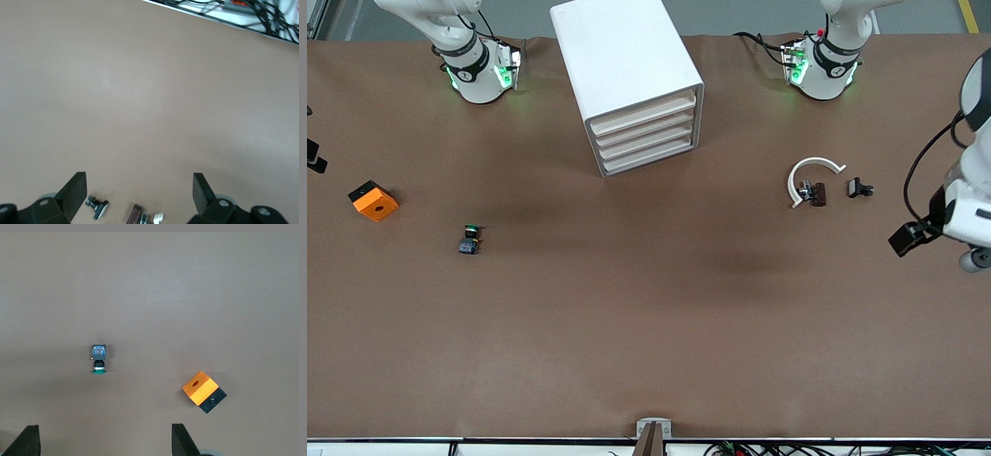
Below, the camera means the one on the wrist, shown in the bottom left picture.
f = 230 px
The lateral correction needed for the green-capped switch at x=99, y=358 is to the left.
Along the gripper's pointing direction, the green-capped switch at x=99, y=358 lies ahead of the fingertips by 44 cm.
